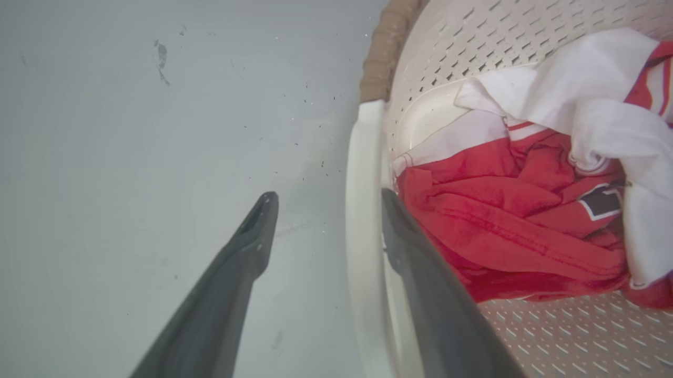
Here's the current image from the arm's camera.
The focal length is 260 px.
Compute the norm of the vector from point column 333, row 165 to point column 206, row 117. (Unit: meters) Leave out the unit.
0.140

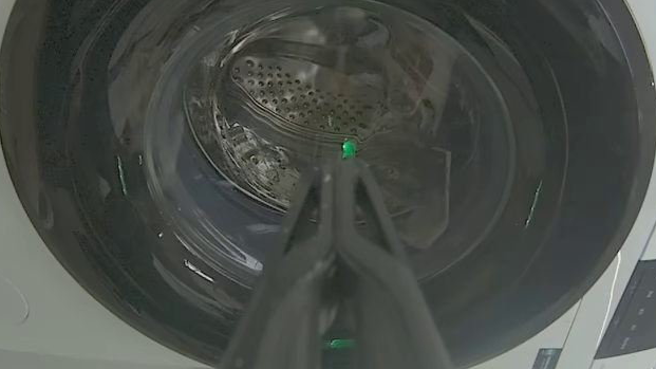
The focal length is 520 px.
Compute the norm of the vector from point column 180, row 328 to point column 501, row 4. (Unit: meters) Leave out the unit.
0.420

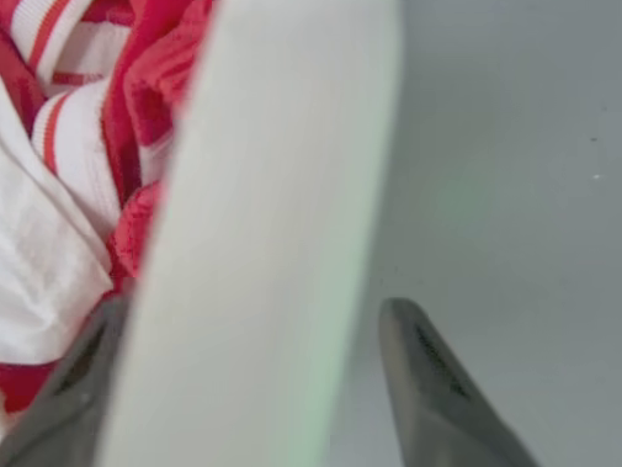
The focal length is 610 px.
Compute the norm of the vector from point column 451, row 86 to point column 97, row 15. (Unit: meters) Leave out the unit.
0.122

